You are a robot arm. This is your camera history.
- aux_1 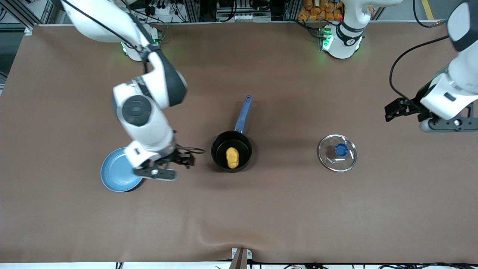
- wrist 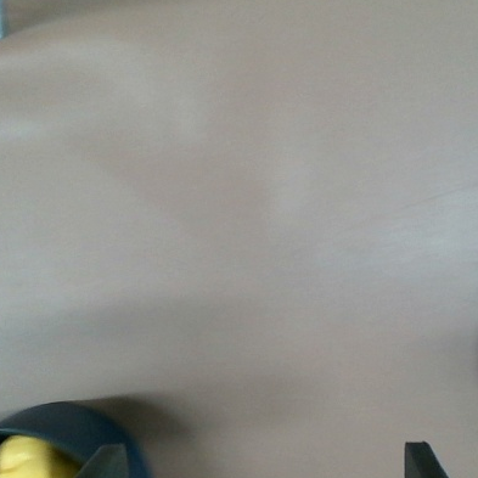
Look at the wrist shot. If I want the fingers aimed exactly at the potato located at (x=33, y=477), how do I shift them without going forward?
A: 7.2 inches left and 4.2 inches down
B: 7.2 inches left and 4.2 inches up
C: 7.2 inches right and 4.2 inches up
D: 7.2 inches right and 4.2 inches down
A
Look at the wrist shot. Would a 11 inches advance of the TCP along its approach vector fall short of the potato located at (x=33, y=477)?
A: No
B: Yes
A
